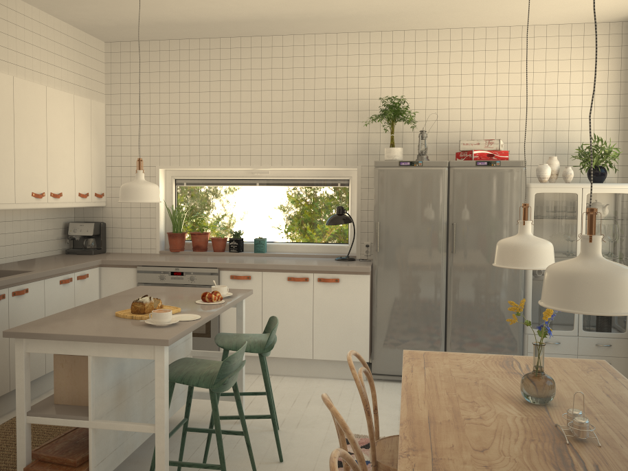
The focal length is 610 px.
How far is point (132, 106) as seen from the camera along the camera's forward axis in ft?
18.4

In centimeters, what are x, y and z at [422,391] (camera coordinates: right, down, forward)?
(40, 58, 229)

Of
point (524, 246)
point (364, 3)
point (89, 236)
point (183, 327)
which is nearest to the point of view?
point (524, 246)

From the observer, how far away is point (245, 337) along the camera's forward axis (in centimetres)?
357

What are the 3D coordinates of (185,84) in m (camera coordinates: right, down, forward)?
(-1.17, -1.38, 5.51)

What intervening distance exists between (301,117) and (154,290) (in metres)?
2.22

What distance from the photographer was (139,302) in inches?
120

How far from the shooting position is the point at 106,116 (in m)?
5.65

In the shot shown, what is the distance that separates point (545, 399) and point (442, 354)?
72 cm

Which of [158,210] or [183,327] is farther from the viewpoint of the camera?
[158,210]

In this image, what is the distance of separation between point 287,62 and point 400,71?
1.00 meters

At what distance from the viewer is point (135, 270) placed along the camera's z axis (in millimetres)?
5108

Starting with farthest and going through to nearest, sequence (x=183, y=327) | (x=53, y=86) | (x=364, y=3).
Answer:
(x=53, y=86)
(x=364, y=3)
(x=183, y=327)

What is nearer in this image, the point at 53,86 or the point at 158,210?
the point at 53,86

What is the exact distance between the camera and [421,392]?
2282 mm

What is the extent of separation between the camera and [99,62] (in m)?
5.53

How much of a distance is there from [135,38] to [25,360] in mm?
3608

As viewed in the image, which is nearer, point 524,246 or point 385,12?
point 524,246

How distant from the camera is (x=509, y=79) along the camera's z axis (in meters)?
5.08

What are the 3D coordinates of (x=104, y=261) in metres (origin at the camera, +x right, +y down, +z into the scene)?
(-1.77, 0.22, 5.12)

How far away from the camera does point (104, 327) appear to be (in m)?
2.84

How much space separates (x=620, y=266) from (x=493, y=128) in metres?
3.91
